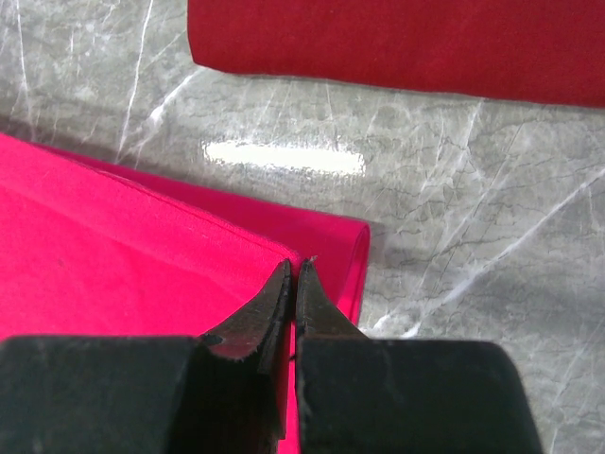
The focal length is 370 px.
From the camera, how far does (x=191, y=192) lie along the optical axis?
0.24 metres

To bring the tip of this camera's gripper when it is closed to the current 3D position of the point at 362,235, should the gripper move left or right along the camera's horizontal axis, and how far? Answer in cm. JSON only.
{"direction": "right", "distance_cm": 3.3}

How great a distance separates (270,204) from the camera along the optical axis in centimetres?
22.4

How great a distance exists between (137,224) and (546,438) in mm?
242

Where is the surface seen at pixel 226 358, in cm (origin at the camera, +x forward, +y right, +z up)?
(4.3, -1.0, -1.5)

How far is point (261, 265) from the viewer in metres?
0.17

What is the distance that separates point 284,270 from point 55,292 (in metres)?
0.28

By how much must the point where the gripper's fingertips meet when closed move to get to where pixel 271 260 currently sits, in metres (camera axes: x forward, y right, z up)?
(0.014, -0.011, 0.003)

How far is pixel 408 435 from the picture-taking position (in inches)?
1.12

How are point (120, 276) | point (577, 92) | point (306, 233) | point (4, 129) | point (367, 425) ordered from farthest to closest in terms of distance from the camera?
point (4, 129) → point (120, 276) → point (306, 233) → point (577, 92) → point (367, 425)

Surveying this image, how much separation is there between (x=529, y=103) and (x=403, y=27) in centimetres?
6.7

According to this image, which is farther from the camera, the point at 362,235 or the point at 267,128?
the point at 267,128

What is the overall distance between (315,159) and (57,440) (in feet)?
0.63

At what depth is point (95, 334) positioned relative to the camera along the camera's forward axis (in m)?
0.30

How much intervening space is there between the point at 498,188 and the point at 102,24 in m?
0.29

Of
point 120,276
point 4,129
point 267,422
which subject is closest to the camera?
point 267,422

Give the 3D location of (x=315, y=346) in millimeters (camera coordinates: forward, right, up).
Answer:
(33, 0, -11)

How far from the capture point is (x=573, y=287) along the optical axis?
166mm

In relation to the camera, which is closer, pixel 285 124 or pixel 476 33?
pixel 476 33

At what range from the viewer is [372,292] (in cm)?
20.4

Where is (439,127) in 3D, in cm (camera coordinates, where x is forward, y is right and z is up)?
(18.4, 6.4, 4.8)

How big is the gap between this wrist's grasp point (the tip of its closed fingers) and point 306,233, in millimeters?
59

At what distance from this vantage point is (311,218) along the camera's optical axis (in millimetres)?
211

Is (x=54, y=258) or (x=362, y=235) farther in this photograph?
(x=54, y=258)

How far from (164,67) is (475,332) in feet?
0.82

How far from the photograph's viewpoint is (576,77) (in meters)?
0.14

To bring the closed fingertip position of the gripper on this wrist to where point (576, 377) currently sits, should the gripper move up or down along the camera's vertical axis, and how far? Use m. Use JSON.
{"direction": "down", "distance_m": 0.052}
